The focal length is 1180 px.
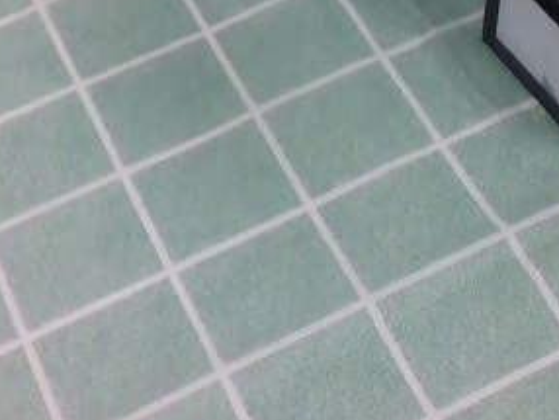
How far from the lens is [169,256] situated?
35.7 cm

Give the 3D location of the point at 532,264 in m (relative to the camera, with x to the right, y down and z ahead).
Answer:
(0.073, 0.016, 0.343)

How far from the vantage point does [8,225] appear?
0.368 m

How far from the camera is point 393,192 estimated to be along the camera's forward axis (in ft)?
1.179

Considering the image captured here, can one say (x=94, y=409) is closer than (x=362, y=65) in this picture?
Yes

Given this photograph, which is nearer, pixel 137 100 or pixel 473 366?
pixel 473 366

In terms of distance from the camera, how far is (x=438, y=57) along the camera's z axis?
1.254 feet

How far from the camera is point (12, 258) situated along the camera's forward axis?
0.362m

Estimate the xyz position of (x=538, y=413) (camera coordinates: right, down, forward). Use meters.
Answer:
(0.070, 0.055, 0.322)

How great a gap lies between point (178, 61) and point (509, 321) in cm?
14.0

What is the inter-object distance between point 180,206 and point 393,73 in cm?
8.2

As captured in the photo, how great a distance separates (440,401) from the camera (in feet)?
1.071

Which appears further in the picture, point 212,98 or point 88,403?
point 212,98

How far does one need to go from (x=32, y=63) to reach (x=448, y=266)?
0.517 feet

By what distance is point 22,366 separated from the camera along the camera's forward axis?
0.345 metres

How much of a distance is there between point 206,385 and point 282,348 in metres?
0.024

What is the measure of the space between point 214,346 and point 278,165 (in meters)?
0.063

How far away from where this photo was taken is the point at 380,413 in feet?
1.072

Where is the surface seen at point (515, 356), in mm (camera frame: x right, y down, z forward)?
(65, 41, 331)

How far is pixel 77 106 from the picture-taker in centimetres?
38.8
